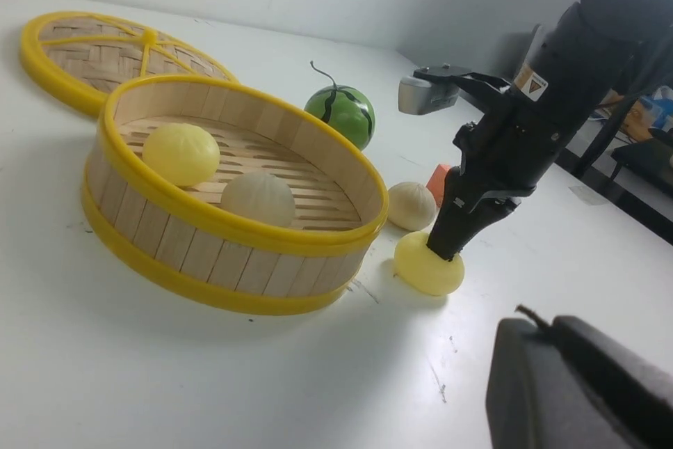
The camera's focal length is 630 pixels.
The basket near 243,265 measures 0.20 metres across.
